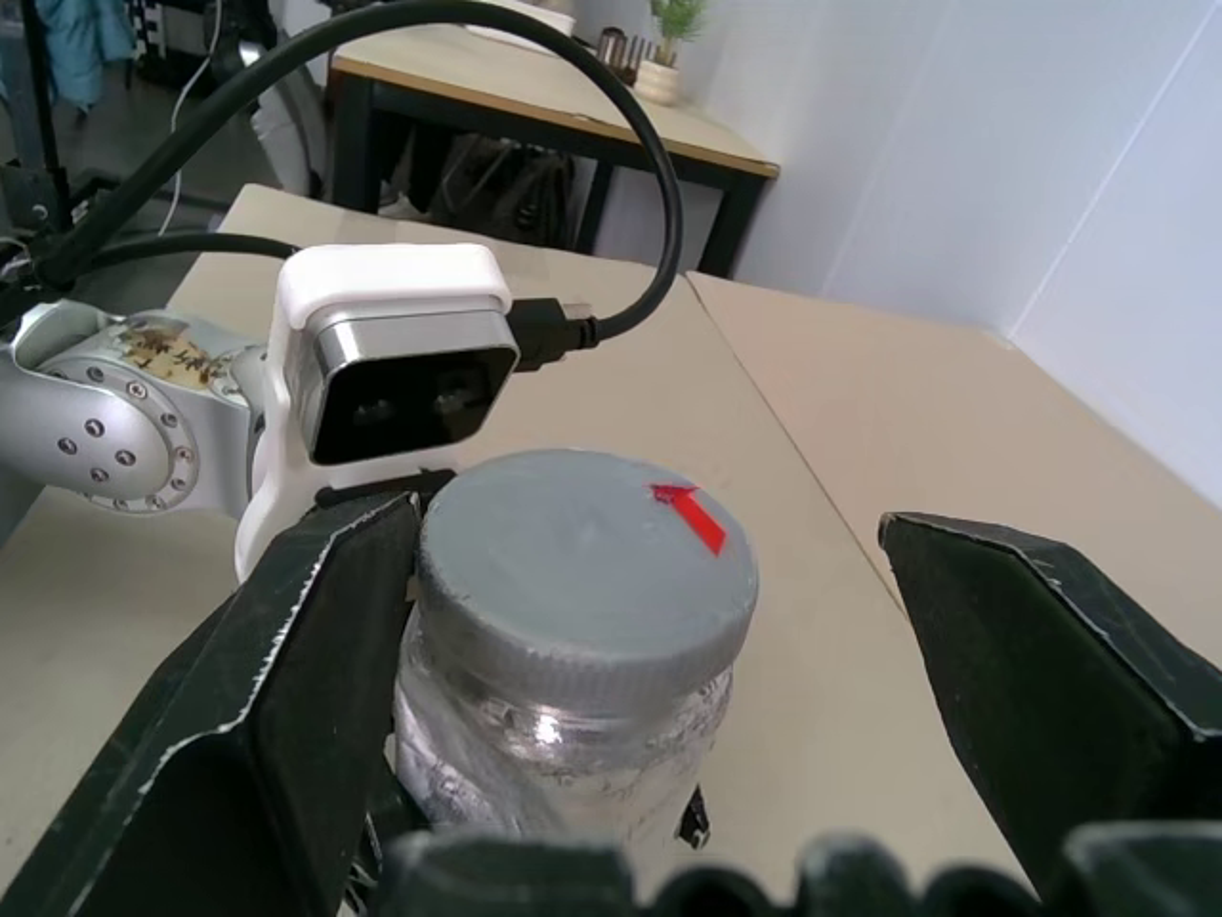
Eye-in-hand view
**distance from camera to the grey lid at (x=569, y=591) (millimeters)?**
91

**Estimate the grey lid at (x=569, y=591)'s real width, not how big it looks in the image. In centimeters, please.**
5

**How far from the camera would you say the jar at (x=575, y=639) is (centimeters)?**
8

